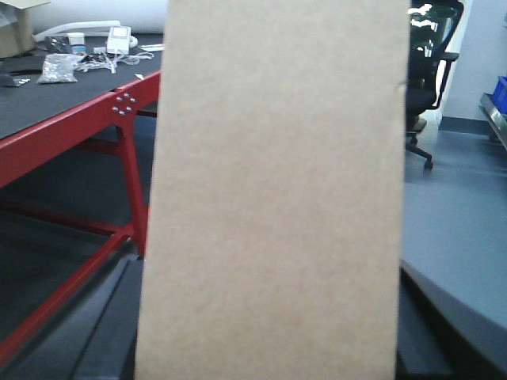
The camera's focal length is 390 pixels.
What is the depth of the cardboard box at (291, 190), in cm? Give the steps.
Real span ≈ 5.0 cm
Endpoints: (151, 184), (402, 195)
Span in the image = √((402 − 151)² + (195 − 184)²) = 251 px
Distance = focal length × real span / span in the image = 390 × 5.0 / 251 = 7.8 cm
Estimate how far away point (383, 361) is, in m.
0.08
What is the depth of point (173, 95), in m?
0.08
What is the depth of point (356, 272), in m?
0.08
